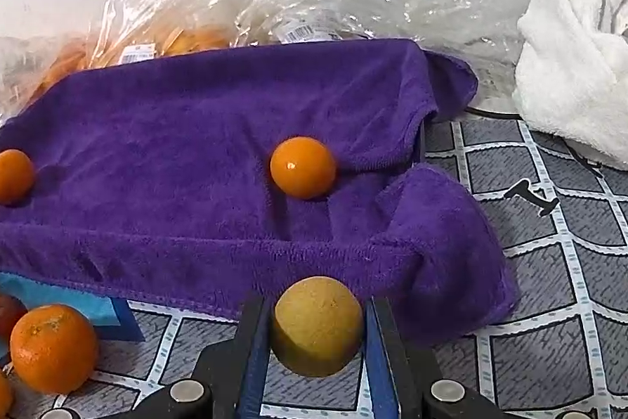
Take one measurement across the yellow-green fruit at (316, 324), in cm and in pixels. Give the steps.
Actual size ≈ 2.8 cm
Edge pixels: (316, 276), (316, 376)
Apparent size = 376 - 276 = 100 px
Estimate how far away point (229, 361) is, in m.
0.090
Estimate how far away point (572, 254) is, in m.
0.160
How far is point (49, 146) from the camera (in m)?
0.321
